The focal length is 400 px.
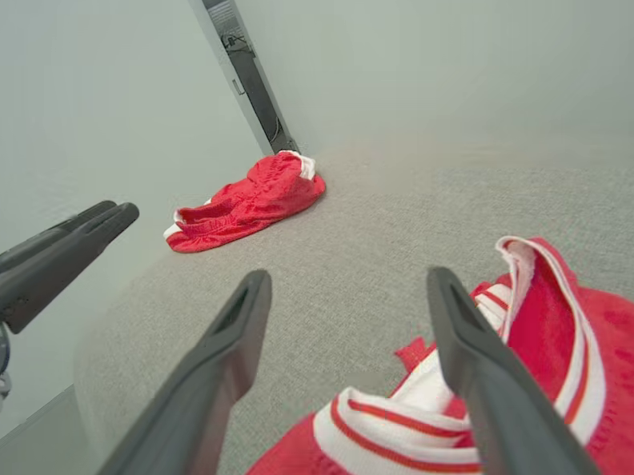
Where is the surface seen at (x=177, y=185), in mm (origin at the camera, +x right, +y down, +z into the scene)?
(-313, -118, 906)

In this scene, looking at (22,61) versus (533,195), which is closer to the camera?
(533,195)

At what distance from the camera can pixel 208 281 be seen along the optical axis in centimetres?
40.5

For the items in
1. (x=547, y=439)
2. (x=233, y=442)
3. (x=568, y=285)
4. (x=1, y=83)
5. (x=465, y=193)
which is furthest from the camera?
(x=1, y=83)

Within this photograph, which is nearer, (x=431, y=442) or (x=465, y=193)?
(x=431, y=442)

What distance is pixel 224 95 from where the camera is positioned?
92.9cm

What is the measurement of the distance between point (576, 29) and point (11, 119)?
3.127ft

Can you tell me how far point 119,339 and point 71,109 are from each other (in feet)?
1.86

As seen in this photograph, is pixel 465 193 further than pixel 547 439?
Yes

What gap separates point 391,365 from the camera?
0.23m

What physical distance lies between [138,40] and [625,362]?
0.93m

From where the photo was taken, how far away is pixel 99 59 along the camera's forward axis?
777 mm

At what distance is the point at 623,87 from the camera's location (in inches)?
22.55

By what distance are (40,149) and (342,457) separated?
2.749 feet

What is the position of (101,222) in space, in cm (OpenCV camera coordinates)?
(-11.6, -0.8, 21.7)

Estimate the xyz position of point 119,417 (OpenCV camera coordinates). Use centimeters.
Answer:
(-16.0, 14.7, 32.0)

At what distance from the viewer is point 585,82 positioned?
23.90 inches

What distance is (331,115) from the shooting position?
1.08 meters

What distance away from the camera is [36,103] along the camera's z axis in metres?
0.73

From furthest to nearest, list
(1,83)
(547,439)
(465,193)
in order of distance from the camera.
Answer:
(1,83)
(465,193)
(547,439)

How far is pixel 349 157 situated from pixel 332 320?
310 millimetres

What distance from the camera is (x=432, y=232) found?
1.034ft

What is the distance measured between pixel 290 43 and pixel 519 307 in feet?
3.27
